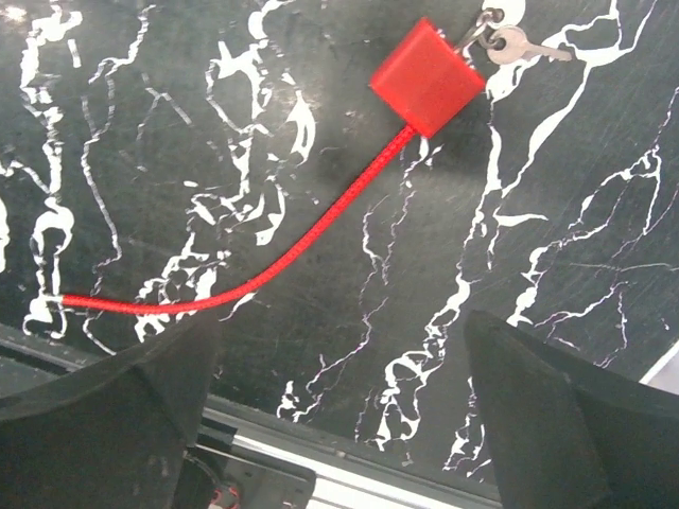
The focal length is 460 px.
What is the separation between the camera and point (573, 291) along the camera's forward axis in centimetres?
22.8

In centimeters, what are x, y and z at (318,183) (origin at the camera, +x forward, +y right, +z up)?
(22.0, -1.0, 3.3)

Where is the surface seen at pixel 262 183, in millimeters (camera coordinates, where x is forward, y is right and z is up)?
(224, -37, 34)

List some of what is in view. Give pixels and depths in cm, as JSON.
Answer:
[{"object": "silver key", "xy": [518, 46], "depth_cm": 17.6}]

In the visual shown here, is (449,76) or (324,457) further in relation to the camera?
(324,457)

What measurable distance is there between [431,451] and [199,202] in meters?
0.219

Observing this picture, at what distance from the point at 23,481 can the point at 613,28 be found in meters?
0.216

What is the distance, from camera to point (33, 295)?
11.29 inches

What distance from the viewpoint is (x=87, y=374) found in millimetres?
94

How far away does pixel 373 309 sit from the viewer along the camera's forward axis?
9.94 inches

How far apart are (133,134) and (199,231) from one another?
57 millimetres

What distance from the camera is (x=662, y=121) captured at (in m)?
0.183

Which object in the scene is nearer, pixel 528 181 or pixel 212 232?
pixel 528 181

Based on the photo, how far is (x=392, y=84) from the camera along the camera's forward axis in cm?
17.5

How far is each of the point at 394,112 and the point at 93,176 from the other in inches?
6.13

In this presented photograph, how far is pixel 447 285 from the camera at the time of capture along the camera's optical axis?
0.238m

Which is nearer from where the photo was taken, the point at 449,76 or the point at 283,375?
the point at 449,76

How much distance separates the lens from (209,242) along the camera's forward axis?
0.809ft
